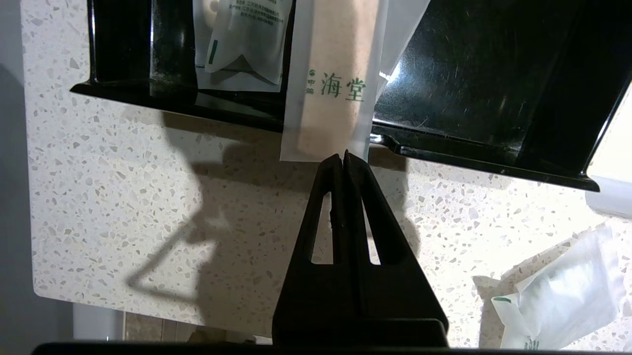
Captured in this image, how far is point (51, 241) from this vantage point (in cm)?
19.7

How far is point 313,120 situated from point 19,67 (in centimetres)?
17.4

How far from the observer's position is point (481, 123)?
0.542ft

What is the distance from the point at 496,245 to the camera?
0.19m

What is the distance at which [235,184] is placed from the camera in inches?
7.23

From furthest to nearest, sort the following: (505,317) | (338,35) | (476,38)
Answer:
(505,317) → (476,38) → (338,35)

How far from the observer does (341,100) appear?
0.404ft

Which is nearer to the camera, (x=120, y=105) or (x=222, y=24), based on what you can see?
(x=222, y=24)

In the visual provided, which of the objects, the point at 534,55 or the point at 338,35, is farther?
the point at 534,55

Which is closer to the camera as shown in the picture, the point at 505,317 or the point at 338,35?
the point at 338,35

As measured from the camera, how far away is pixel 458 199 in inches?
7.30

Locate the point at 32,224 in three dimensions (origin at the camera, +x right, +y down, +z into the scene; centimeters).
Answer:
(-17.4, 2.6, 19.4)

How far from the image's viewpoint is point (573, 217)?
18.8 centimetres

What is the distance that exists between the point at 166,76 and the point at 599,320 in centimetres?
28.9

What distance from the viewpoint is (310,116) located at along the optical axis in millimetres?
126

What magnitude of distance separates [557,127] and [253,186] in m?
0.15

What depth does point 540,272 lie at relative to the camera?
0.18m

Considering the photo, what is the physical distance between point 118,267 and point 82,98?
4.07 inches

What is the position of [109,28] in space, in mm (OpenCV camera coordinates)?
(-81, -60, 124)

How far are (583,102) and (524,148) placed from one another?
3.5 cm

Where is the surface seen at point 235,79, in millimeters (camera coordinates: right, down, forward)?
(-39, -49, 154)

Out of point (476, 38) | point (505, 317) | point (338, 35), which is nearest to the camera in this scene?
point (338, 35)

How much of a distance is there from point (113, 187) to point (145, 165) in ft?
0.08
